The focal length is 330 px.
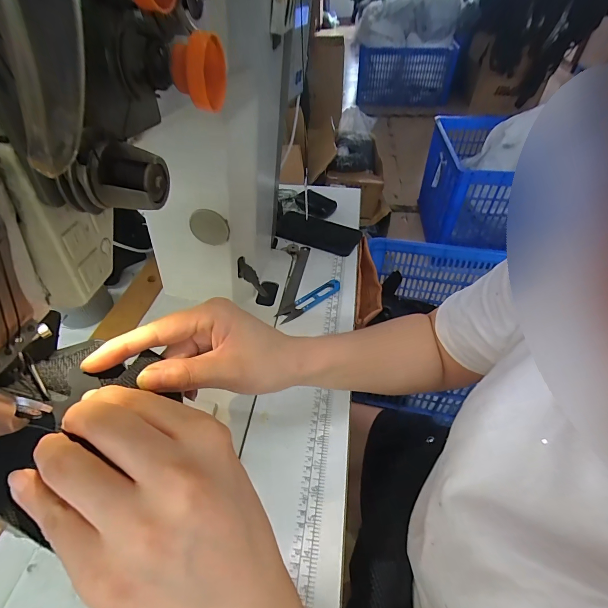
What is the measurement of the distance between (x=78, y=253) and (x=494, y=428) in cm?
27.0

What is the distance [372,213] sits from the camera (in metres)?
1.65

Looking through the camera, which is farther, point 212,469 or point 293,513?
point 293,513

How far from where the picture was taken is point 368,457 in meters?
0.51

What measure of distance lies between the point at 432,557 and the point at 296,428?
167 mm

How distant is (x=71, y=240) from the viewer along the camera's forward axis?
125 millimetres

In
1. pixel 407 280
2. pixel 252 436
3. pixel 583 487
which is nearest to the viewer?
pixel 583 487

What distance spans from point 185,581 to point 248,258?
35.5cm

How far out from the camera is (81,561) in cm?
12.4

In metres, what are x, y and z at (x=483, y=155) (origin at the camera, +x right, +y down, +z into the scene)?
(0.933, -0.772, 1.713)

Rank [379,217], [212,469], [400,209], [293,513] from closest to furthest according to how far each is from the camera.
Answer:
1. [212,469]
2. [293,513]
3. [379,217]
4. [400,209]

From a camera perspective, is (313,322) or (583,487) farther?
(313,322)

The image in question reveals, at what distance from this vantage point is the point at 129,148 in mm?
111

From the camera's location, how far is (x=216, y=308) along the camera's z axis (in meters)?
0.22

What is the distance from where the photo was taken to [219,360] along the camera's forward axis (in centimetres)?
21.7

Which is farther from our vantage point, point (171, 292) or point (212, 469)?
point (171, 292)

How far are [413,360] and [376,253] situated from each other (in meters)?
0.64

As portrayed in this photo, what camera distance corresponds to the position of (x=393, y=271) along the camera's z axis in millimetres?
978

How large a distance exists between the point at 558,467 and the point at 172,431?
218 millimetres

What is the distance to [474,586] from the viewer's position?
196 mm

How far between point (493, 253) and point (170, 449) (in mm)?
930

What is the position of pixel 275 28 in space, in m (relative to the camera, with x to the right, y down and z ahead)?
(-0.027, -0.256, 0.305)

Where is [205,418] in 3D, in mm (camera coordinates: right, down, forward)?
(-46, 53, 152)
